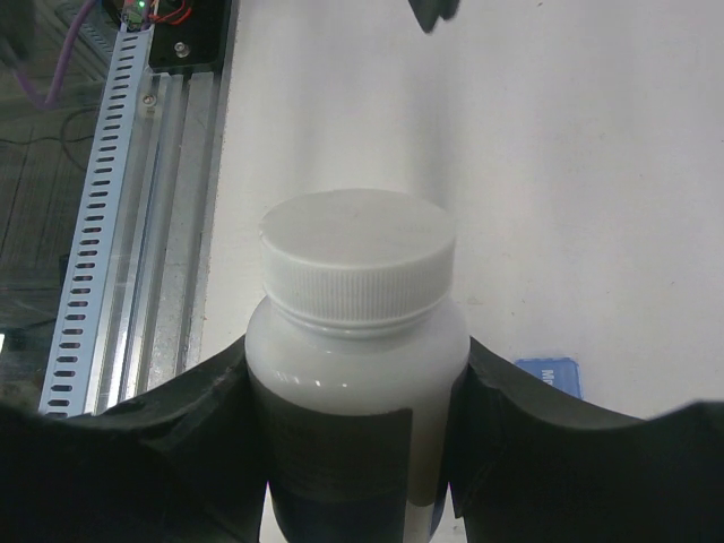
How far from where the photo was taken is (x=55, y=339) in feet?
1.148

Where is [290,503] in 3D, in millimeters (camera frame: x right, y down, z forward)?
(-17, 54, 102)

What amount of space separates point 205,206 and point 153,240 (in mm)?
51

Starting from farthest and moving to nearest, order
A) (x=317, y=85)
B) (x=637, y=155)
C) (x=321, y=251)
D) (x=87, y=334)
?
(x=317, y=85)
(x=87, y=334)
(x=637, y=155)
(x=321, y=251)

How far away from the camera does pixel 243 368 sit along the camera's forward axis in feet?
0.326

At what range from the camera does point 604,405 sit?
28.3cm

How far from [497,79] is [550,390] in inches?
13.35

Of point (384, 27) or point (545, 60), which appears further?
point (384, 27)

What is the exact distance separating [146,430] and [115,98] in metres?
0.444

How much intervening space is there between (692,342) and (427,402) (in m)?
0.286

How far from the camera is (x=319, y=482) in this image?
0.093 meters

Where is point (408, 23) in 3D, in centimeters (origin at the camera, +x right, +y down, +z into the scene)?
(4.0, -22.2, 38.5)

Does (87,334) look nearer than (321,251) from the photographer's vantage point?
No

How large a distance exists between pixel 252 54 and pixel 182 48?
0.215 feet

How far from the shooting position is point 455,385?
92 mm

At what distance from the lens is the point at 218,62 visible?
399mm

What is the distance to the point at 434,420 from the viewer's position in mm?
91

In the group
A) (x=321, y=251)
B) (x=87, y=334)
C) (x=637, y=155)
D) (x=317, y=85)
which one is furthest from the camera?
(x=317, y=85)

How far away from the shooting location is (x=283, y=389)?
8.5 cm

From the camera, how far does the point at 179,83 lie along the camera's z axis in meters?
0.405

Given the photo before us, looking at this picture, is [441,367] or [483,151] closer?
[441,367]

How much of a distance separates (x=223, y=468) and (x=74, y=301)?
1.127ft

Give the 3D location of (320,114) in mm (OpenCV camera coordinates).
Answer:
(-36, -135, 370)
